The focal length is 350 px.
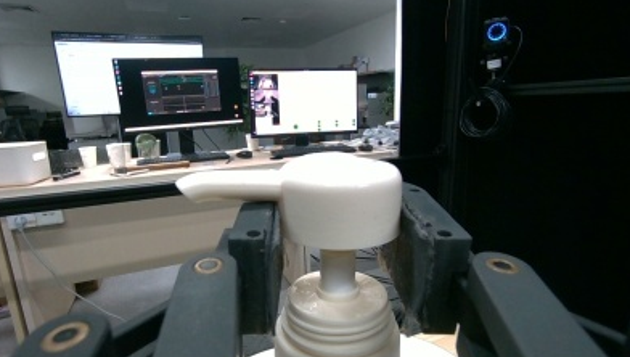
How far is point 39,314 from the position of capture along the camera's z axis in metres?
1.38

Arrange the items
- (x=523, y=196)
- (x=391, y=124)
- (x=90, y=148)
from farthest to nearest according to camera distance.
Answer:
(x=391, y=124)
(x=90, y=148)
(x=523, y=196)

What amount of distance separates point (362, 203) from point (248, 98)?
5.820 ft

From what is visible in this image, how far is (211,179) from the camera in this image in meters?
0.10

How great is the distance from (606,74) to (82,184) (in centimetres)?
167.5

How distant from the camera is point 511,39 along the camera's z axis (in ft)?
3.71

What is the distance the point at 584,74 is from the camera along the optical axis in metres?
1.01

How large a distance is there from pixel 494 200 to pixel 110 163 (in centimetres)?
169.2

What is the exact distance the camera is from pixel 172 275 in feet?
6.81

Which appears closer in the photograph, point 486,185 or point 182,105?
point 486,185

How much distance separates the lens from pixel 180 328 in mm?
56

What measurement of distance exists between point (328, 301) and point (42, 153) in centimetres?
164.4

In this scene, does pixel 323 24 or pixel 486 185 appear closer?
pixel 486 185

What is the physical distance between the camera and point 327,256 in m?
0.09

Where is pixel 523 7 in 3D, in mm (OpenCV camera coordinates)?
(654, -538, 1116)

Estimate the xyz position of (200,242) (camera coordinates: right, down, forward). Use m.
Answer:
(-0.511, 0.282, 1.532)

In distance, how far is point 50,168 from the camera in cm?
138.7
